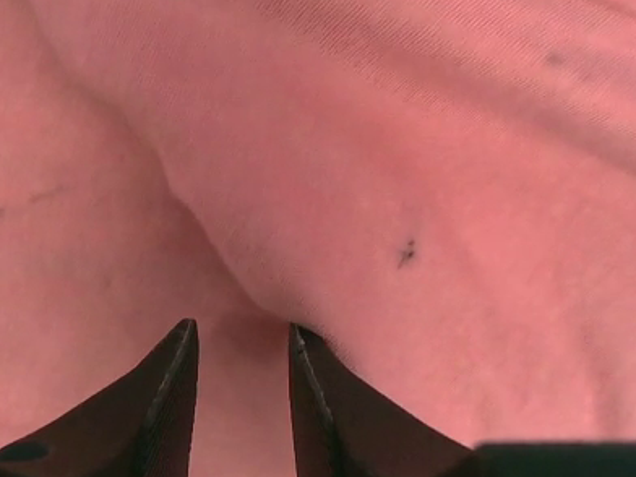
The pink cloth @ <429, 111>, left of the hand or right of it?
right

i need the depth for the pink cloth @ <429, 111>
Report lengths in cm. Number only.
14.8

